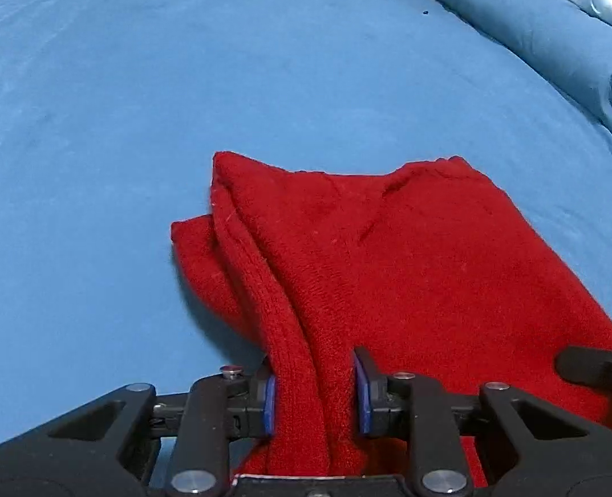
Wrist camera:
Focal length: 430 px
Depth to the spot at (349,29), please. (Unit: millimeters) 576 millimeters
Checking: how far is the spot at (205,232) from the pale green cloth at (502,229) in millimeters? This image doesn't seem to have a pale green cloth in it.
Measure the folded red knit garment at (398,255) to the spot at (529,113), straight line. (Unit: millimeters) 466 millimeters
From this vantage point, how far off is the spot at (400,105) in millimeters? 410 millimeters
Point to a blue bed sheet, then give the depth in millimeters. (39,153), 237 millimeters
